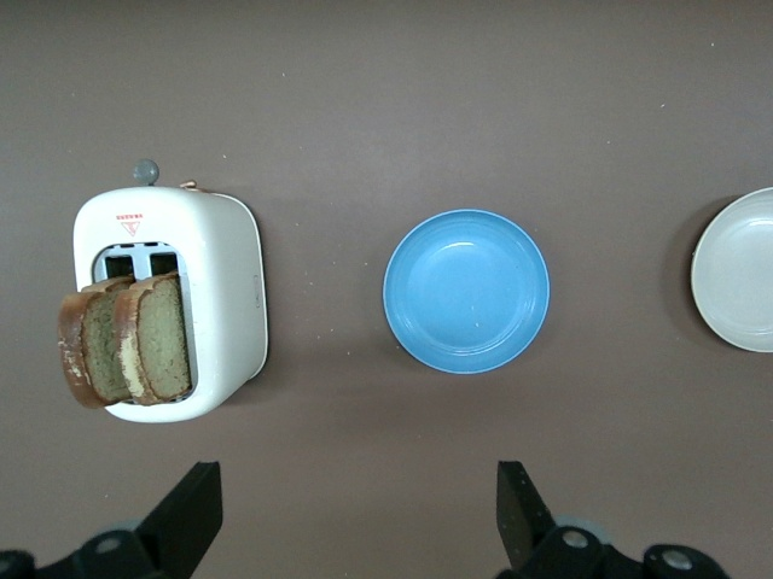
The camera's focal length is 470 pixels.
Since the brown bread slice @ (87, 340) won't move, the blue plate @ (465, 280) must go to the left in the image to meet it.
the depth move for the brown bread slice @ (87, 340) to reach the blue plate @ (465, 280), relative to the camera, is farther
